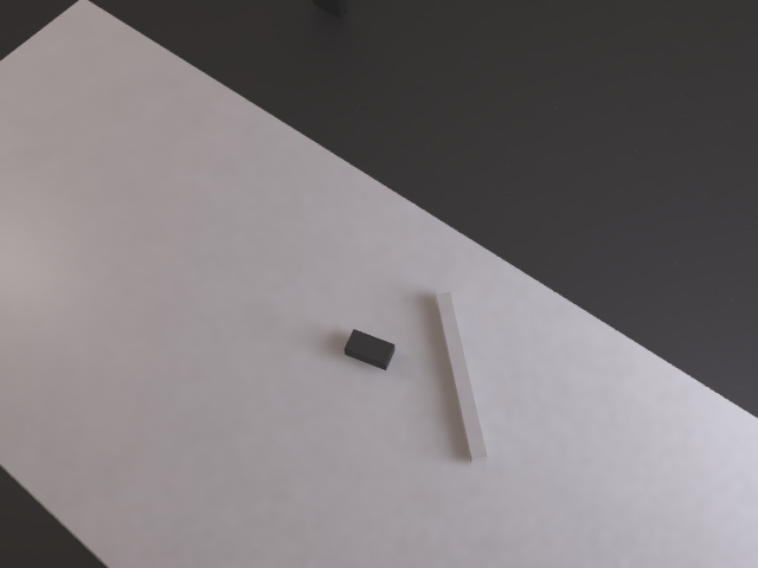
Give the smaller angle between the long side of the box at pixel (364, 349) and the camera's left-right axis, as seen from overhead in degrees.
23
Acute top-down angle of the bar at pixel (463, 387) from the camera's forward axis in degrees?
6
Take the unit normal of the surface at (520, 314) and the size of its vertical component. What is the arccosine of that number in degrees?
0
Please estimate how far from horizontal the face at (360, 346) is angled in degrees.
0
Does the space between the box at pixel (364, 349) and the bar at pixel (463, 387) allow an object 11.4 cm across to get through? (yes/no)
no
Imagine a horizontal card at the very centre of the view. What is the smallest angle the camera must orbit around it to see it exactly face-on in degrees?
27
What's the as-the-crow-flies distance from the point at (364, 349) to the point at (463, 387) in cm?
12.1
